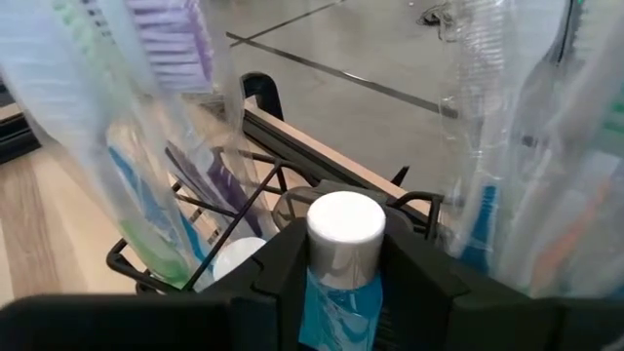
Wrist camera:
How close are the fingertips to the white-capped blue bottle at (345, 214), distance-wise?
Close to 0.7in.
